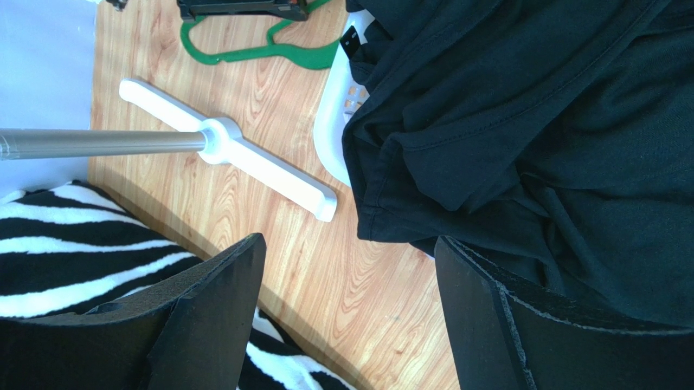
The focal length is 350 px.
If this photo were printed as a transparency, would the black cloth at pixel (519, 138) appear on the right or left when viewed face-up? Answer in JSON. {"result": "right"}
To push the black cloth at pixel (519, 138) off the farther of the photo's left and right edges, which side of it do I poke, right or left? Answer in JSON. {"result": "right"}
